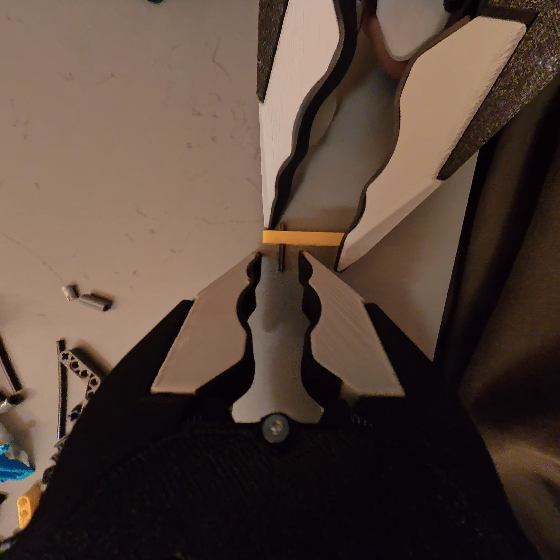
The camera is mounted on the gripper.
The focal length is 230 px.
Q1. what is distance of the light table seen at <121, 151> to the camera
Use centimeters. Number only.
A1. 15.3

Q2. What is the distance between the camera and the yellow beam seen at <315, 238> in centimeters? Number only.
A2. 14.9

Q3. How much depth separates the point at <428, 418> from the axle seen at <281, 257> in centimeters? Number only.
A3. 9.6

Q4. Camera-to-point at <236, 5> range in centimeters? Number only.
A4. 15.0

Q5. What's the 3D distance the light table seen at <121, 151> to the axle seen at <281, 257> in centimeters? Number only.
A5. 12.5

